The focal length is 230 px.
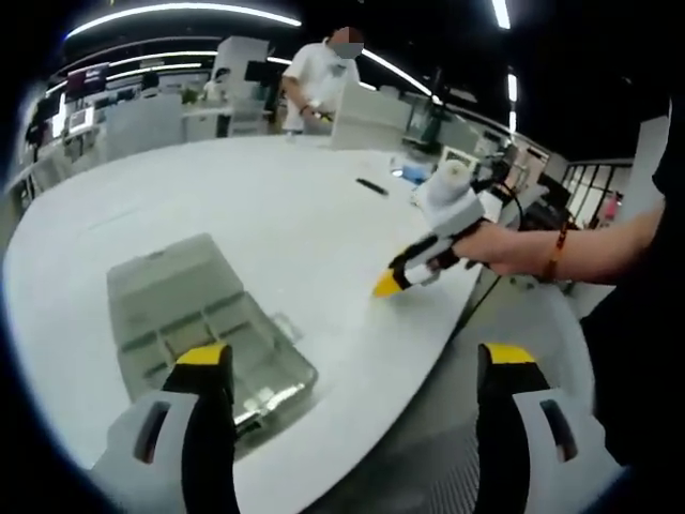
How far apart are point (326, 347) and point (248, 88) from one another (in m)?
4.014

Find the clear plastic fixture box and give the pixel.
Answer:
[203,321]

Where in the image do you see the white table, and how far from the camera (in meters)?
(268, 202), 0.463 meters

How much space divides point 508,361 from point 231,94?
13.915 ft

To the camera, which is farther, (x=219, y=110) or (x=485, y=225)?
(x=219, y=110)

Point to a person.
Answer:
(326,75)

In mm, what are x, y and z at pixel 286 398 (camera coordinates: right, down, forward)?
(-50, 112, 139)

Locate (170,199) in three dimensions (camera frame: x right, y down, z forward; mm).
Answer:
(-408, -112, 381)

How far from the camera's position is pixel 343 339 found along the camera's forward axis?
25.0 cm

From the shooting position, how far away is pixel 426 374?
0.762ft

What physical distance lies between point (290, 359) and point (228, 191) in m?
0.447

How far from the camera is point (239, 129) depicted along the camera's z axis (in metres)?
2.362

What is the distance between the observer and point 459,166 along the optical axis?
0.211 metres

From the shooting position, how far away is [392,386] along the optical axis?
0.213 metres

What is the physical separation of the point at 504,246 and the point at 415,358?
0.166 metres

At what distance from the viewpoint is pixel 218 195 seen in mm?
441

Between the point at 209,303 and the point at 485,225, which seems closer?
the point at 209,303

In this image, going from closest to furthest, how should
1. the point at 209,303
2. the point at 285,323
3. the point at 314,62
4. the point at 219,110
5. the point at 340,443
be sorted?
the point at 340,443, the point at 209,303, the point at 285,323, the point at 314,62, the point at 219,110

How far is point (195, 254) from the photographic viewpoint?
239mm

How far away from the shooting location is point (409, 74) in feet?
11.930
